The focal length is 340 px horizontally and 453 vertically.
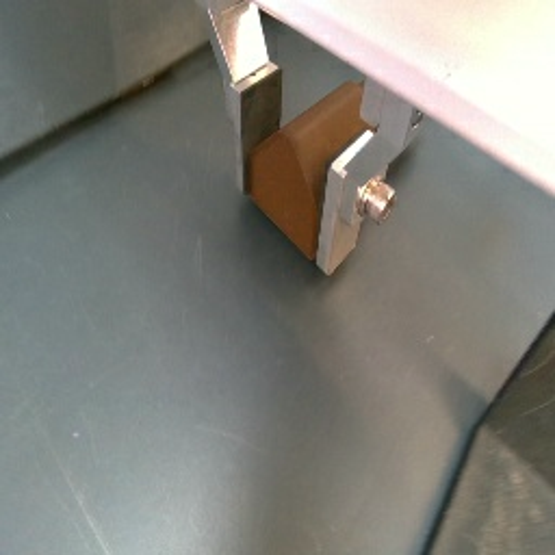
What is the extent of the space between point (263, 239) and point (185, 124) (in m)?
0.075

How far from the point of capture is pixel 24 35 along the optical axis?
0.159m

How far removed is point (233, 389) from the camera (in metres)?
0.121

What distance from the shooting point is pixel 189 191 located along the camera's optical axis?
0.164m

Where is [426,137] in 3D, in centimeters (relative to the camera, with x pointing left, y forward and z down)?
(-8.9, 19.3, -6.1)

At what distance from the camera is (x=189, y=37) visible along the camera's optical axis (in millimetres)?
205

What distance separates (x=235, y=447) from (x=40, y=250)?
0.106 meters

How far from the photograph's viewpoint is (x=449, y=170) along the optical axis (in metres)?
0.182

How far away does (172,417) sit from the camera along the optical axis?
116 mm

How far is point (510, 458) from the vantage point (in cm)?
10.8

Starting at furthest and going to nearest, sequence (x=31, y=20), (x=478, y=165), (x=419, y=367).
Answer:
1. (x=478, y=165)
2. (x=31, y=20)
3. (x=419, y=367)

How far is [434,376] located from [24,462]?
142mm

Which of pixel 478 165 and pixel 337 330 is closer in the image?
pixel 337 330

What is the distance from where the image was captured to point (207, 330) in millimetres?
131

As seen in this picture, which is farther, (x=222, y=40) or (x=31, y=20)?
(x=31, y=20)

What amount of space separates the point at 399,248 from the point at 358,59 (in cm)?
9.1

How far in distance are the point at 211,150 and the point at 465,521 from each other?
15.8cm

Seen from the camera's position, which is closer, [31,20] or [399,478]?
[399,478]

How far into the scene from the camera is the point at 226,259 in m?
0.147

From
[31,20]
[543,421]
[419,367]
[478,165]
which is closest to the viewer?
[543,421]

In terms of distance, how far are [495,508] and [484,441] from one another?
15mm

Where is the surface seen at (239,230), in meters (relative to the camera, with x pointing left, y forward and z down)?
(0.014, 0.155, -0.017)

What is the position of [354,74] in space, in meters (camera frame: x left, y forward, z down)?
(-0.054, 0.219, -0.100)
